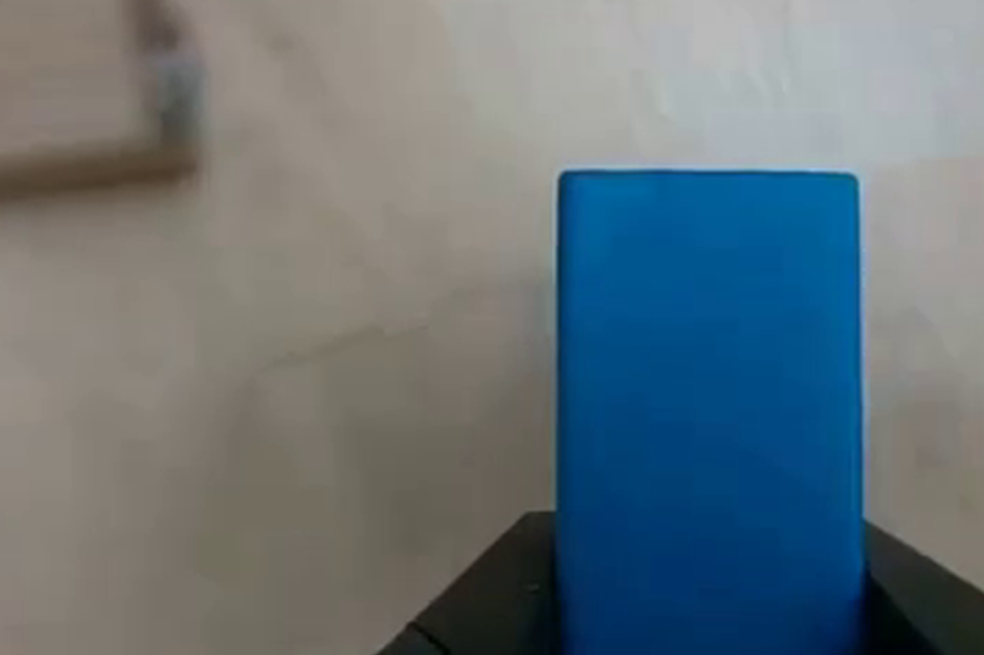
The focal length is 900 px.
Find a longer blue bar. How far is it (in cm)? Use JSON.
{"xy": [706, 255], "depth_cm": 8.6}
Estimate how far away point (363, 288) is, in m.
0.141
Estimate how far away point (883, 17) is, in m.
0.133
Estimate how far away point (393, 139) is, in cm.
13.9
